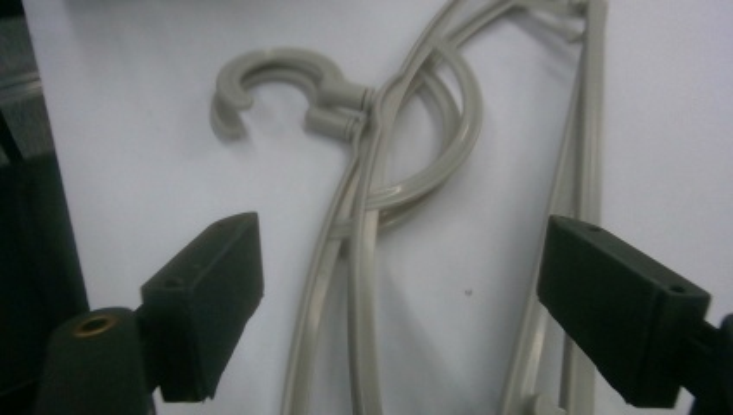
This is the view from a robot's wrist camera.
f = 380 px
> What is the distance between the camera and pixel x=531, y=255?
17.3 cm
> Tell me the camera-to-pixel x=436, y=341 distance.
15.2 cm
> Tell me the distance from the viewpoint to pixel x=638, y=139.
21.2 cm
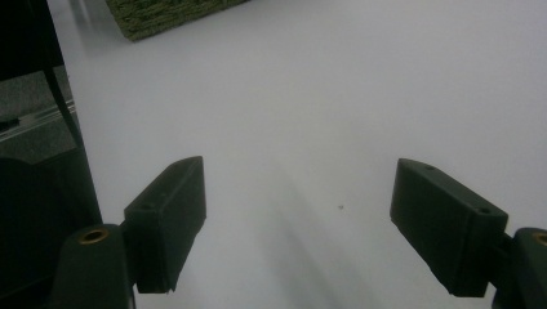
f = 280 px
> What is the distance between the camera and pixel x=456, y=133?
21.1 cm
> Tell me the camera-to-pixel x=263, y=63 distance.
27.0 cm
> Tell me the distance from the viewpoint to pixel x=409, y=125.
21.8 cm
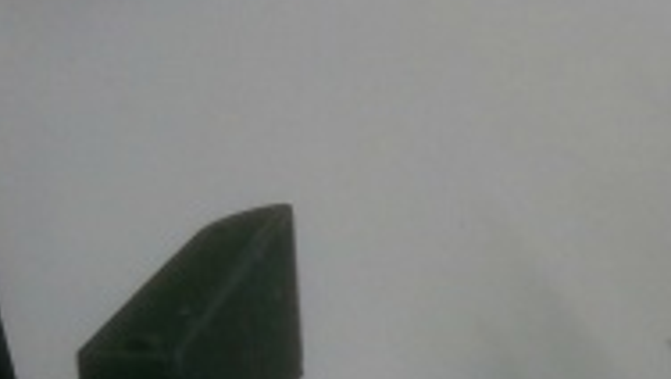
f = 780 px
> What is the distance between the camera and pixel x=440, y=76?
23.4 cm
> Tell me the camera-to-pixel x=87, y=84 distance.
26.0 cm
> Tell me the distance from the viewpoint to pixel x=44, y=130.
25.2 cm
